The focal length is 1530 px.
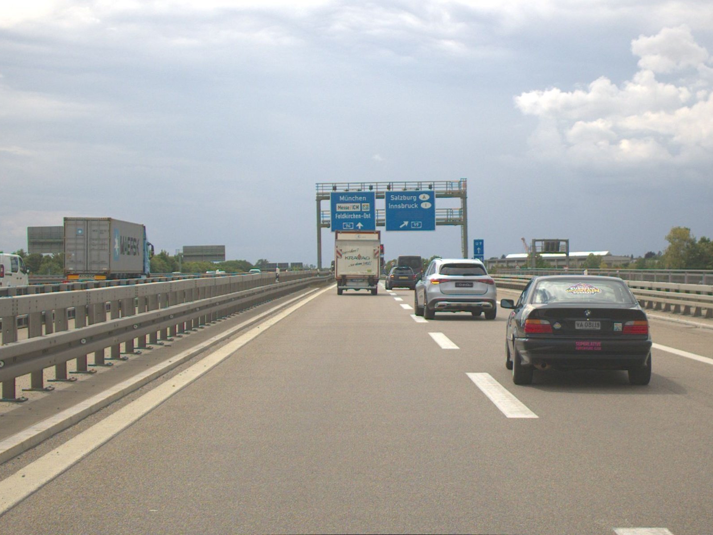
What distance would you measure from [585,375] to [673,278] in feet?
108

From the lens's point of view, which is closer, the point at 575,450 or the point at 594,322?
the point at 575,450

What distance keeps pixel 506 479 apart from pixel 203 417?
471cm

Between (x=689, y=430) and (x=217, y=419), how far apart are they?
14.5 ft

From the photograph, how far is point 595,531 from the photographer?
339 inches

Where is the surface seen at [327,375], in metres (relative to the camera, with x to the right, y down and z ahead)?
(-0.38, 1.42, 20.22)

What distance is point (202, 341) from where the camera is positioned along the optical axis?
27.0 meters

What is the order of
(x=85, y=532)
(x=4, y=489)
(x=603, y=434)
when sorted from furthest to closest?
(x=603, y=434) → (x=4, y=489) → (x=85, y=532)

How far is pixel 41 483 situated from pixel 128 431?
312 cm

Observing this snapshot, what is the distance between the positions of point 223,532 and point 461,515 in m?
1.54

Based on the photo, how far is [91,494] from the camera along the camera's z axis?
32.5ft

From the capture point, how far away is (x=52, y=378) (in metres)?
16.7

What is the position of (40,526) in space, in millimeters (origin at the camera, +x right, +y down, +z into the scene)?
(-1803, 1469, 8744)

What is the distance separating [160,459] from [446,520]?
327 centimetres

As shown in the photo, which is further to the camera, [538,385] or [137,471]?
[538,385]

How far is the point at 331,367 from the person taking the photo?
71.4 feet

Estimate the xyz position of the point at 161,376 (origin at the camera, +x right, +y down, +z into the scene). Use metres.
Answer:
(-2.43, 1.35, 19.06)

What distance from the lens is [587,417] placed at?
1477 cm

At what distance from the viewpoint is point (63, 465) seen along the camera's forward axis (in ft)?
37.1

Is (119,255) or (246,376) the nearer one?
(246,376)

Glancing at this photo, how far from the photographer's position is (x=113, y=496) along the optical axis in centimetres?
985

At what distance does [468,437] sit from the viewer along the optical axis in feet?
43.2

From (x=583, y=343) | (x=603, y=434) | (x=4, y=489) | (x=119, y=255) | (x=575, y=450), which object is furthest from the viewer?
(x=119, y=255)
